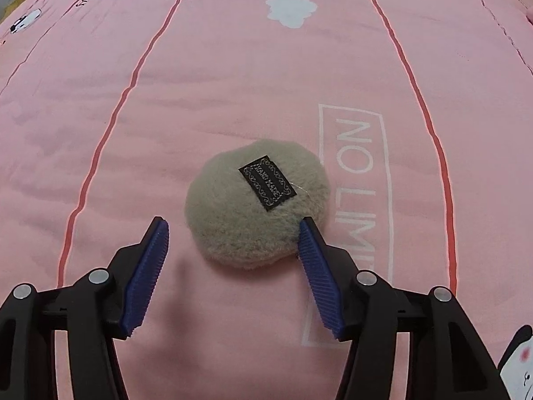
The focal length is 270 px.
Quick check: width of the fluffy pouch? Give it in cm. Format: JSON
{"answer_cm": 7.1}
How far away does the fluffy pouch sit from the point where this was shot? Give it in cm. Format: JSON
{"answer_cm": 11.5}
